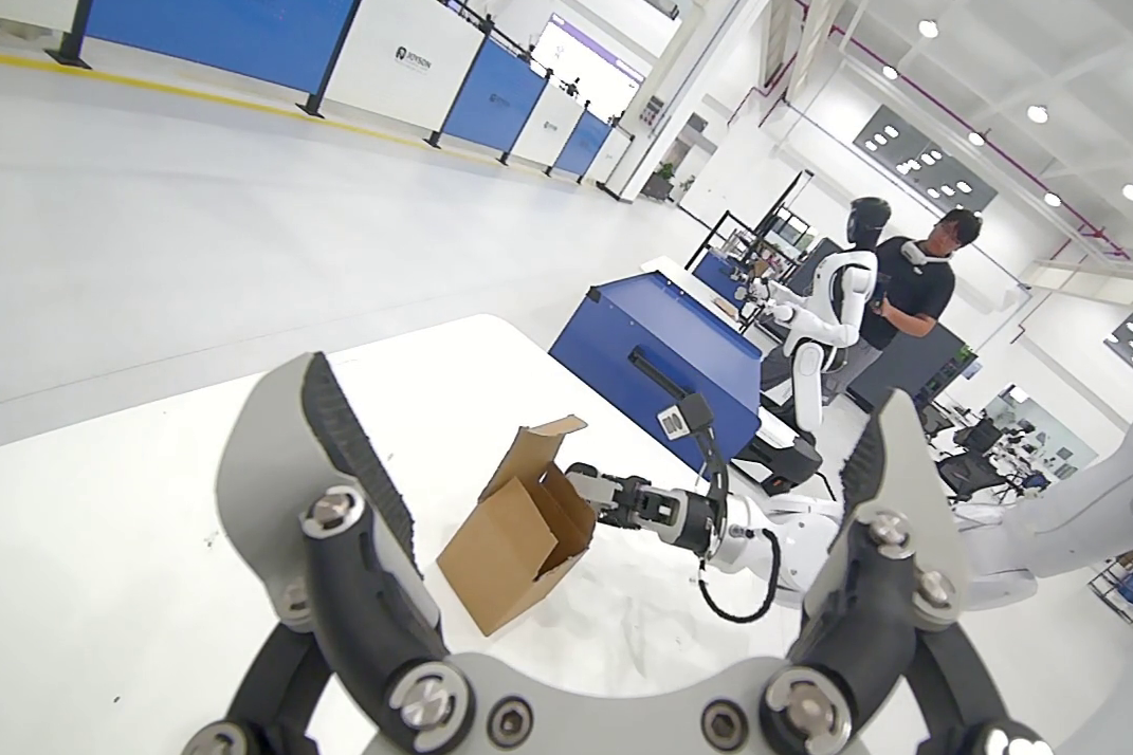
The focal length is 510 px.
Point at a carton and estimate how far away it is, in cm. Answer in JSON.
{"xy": [506, 547], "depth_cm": 40.8}
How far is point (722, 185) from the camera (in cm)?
692.7
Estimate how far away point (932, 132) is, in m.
6.25
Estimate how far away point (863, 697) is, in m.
0.07
